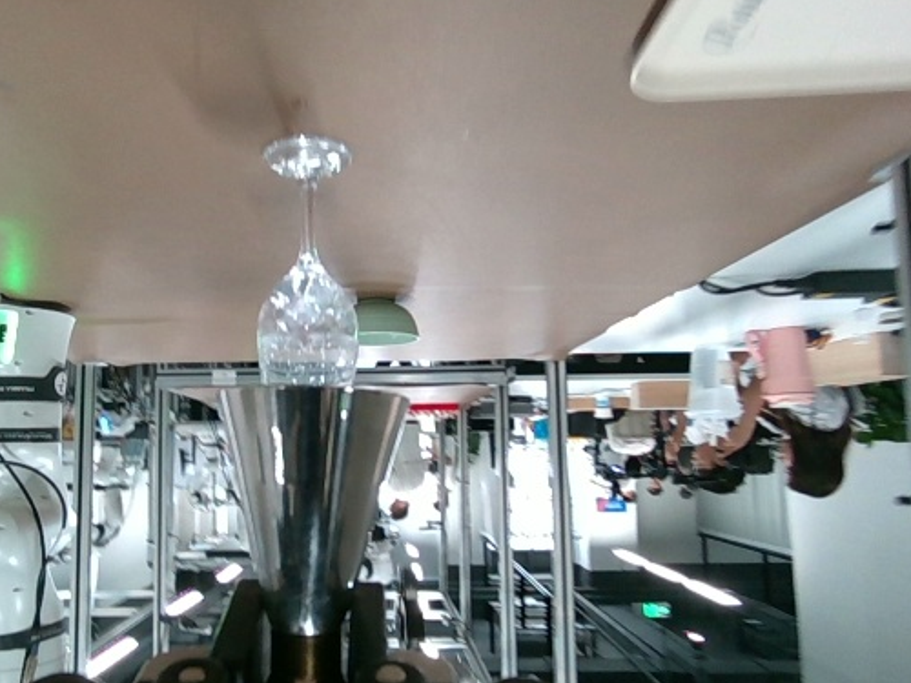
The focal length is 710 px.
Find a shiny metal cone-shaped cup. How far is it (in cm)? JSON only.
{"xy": [312, 447], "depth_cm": 13.1}
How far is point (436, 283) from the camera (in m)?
0.974
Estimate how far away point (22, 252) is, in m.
0.797
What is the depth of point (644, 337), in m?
1.519
